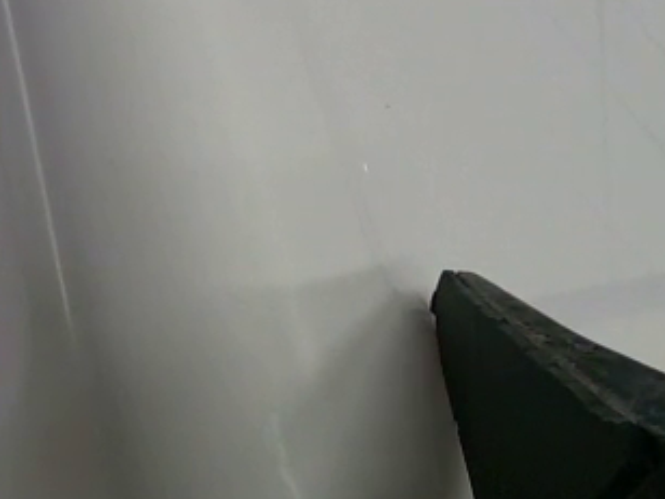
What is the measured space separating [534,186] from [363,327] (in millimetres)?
82

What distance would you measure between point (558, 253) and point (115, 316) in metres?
0.115

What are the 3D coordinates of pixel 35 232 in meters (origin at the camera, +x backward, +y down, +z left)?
(-0.139, -0.003, 0.050)

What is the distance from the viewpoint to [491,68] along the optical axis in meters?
0.211

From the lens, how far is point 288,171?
0.146 m

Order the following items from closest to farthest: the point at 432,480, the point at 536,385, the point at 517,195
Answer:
the point at 536,385
the point at 432,480
the point at 517,195

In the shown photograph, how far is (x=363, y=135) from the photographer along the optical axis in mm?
168

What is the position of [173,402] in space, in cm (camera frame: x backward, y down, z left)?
(-12.4, 2.2, 2.3)

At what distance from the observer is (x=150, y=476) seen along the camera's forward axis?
0.123 metres

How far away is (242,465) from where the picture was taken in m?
0.123

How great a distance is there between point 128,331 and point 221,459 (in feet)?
0.077

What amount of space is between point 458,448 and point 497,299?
3.4 cm

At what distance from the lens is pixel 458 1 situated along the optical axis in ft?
0.680

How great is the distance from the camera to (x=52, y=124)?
0.447 feet

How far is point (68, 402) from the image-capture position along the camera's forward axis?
13.4 cm

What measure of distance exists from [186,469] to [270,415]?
0.047 ft

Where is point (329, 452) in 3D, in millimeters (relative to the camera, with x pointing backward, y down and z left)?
(-131, 30, 1)

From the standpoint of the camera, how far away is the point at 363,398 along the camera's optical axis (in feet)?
0.454

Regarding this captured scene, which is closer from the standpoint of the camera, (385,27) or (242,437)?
(242,437)

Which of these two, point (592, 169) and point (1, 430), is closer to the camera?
point (1, 430)

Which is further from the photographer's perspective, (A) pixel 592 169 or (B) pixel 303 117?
(A) pixel 592 169

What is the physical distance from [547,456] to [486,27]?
136 mm

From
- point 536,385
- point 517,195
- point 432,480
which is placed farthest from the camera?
point 517,195
